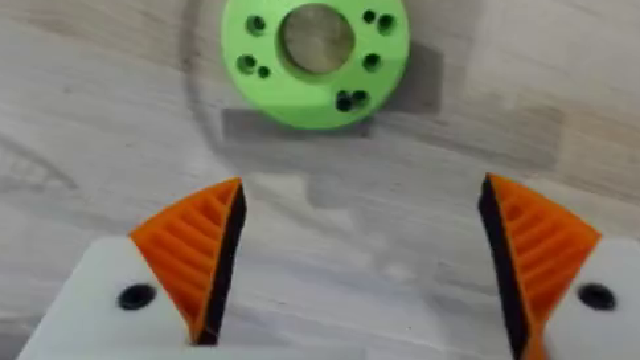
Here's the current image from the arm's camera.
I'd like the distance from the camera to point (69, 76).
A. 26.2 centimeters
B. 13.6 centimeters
A

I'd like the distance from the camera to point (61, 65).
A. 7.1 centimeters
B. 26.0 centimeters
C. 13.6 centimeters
B

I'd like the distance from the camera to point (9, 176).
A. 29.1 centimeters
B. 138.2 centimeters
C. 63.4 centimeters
A

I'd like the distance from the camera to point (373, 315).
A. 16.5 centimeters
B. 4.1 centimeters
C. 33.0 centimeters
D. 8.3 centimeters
C

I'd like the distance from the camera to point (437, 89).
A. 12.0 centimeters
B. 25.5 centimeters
B

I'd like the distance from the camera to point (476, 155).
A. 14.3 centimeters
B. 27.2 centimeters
B

